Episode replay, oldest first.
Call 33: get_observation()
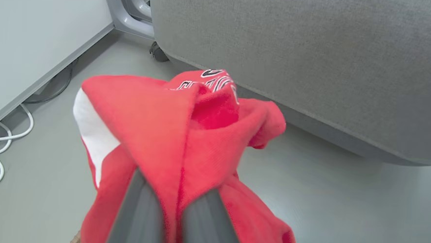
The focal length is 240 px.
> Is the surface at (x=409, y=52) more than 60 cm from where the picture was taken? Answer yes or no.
no
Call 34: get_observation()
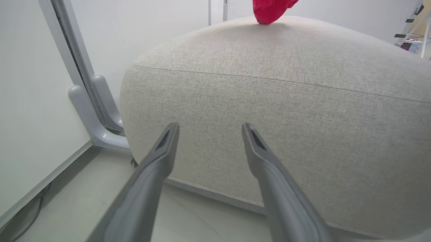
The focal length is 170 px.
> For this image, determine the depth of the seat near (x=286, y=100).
I'd say 19.2 cm.
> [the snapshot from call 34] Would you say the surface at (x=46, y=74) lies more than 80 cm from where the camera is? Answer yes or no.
no
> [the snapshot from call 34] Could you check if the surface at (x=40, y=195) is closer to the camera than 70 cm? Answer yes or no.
yes
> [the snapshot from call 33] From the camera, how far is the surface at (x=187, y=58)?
47.3 cm.
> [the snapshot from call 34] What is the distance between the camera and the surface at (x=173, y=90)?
23.5 cm or so.
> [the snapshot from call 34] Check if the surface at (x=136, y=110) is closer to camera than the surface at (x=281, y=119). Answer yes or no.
no
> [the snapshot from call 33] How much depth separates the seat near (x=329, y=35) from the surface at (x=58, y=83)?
Something like 27.8 cm.
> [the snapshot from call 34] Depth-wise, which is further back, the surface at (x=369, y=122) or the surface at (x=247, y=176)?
The surface at (x=247, y=176) is the farther one.
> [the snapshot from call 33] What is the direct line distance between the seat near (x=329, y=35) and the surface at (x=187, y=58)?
Somewhere around 25.5 cm.
